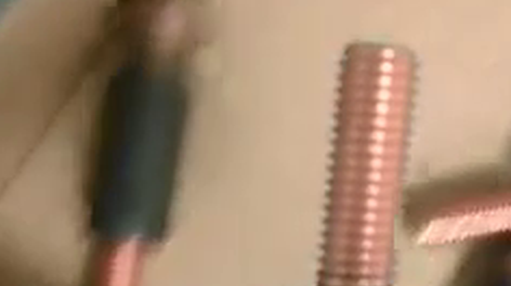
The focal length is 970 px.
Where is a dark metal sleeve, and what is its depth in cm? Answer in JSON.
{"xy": [146, 98], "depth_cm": 20.3}
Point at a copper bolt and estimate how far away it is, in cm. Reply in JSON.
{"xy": [375, 87], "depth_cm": 12.1}
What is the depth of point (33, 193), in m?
0.21
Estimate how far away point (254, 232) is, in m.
0.22
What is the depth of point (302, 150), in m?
0.22
